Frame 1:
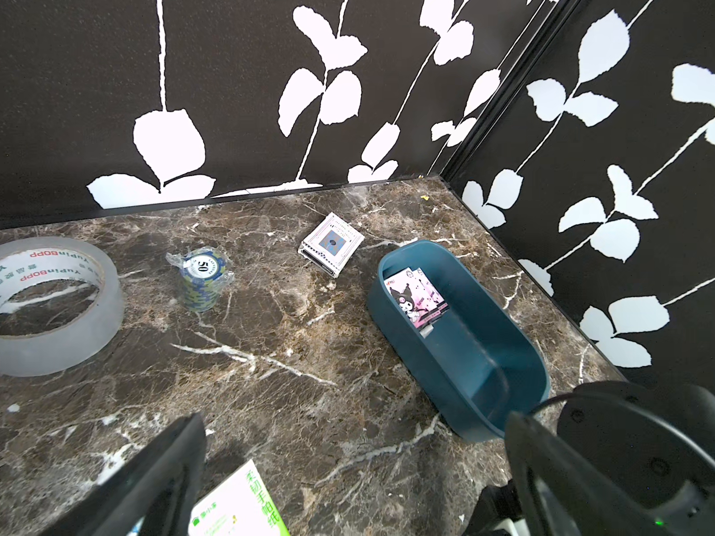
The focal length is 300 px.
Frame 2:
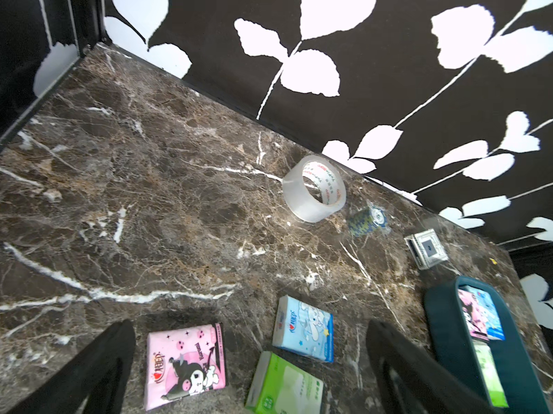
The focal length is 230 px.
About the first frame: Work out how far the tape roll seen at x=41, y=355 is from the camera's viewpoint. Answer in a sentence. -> The tape roll seen at x=41, y=355 lies at roughly 23.0 cm from the camera.
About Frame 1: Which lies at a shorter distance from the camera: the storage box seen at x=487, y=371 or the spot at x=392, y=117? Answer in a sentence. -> Between the storage box seen at x=487, y=371 and the spot at x=392, y=117, the one closer to the camera is the storage box seen at x=487, y=371.
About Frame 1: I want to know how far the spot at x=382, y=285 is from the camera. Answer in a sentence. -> Relative to the camera, the spot at x=382, y=285 sits at a depth of 37.1 cm.
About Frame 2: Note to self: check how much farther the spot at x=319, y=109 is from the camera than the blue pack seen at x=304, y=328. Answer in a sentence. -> The depth of the spot at x=319, y=109 minus the depth of the blue pack seen at x=304, y=328 comes out to 15.5 cm.
